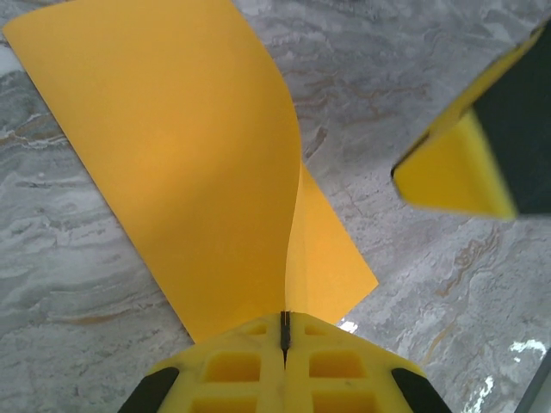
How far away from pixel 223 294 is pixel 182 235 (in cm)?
3.2

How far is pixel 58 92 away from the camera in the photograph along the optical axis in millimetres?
145

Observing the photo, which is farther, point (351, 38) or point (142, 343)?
point (351, 38)

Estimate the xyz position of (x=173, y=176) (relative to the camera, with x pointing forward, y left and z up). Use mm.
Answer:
(155, 49, 14)

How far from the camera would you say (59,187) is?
13.7 centimetres

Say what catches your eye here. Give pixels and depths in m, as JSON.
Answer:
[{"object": "paper", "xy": [189, 155], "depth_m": 0.161}]

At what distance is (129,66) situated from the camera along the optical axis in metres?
0.161

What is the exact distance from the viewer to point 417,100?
23.4 centimetres

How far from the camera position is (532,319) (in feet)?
0.732

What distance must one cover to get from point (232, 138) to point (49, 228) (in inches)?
3.50

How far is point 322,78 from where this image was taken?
8.08 inches

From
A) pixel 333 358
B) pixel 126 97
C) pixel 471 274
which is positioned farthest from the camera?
pixel 471 274

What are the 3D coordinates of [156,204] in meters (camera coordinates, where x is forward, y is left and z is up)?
(0.149, 0.055, 0.001)

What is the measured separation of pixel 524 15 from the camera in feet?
1.069

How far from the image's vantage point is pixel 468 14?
0.288 m

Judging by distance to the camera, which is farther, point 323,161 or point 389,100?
point 389,100

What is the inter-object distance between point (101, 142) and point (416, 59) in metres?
0.218

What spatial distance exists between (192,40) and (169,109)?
0.044 metres
